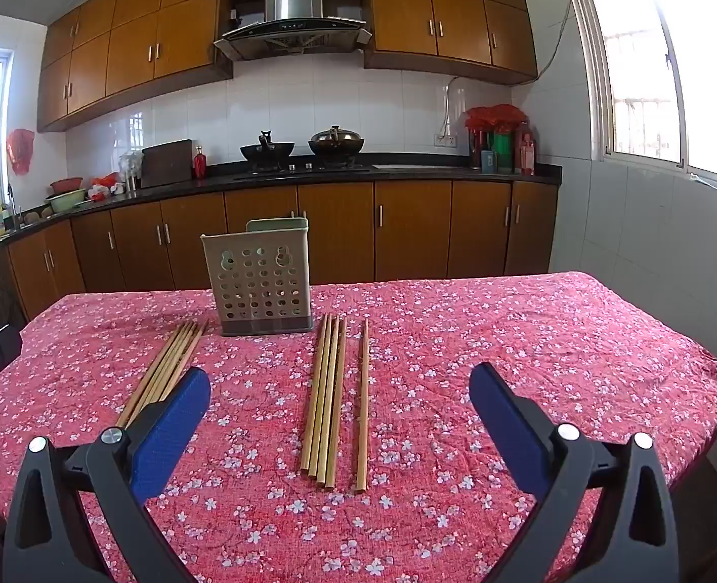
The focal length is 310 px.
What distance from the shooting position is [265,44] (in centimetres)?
138.4

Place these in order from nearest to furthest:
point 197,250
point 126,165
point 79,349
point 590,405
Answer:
1. point 590,405
2. point 79,349
3. point 197,250
4. point 126,165

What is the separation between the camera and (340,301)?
1.683 feet

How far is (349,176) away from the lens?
4.887 feet

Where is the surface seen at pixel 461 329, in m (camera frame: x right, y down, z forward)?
(0.148, 0.055, 0.432)

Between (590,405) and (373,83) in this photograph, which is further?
(373,83)

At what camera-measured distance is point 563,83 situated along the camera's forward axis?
128.0 centimetres

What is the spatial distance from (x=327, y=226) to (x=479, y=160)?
1.199 m

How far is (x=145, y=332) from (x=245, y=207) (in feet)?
3.999

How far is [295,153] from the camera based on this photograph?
1931 millimetres

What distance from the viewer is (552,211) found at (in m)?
1.666

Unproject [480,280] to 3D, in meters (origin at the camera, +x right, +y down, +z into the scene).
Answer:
(0.246, -0.020, 0.599)

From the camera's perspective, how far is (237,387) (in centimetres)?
31.4

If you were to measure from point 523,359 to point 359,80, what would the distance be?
81.76 inches

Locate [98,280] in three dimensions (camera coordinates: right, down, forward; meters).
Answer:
(-1.700, -0.050, 1.536)

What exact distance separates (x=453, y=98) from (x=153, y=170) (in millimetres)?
2228

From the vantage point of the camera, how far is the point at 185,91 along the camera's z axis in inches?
64.47

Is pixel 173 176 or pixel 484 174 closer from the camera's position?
pixel 484 174

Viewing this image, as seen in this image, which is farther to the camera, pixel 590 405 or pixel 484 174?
pixel 484 174

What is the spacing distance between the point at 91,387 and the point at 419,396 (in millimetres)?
399

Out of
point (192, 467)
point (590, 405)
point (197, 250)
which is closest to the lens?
point (192, 467)

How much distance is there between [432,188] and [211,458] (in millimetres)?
1583

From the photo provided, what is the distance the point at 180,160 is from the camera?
5.811 ft
